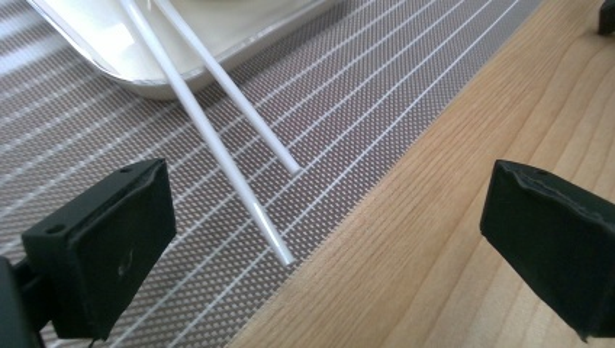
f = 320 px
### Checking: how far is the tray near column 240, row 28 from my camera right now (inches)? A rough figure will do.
6 inches.

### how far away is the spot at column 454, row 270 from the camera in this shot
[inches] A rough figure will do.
5 inches.

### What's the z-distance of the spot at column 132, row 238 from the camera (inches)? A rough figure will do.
3 inches.

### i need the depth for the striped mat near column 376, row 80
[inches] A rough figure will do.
6 inches.

